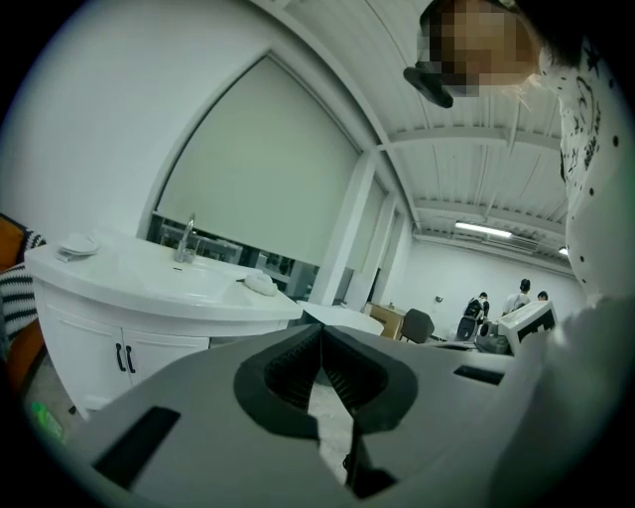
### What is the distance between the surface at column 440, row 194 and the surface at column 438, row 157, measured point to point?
approximately 0.95 m

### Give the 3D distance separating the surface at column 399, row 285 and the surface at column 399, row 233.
approximately 1.67 m

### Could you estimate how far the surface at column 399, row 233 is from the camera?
approximately 2.96 m

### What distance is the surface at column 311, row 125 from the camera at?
approximately 1.16 m

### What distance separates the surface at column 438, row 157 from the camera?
approximately 1.56 m

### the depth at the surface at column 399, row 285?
approximately 3.83 m

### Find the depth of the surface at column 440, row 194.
approximately 2.25 m

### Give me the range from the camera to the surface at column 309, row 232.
approximately 1.46 m

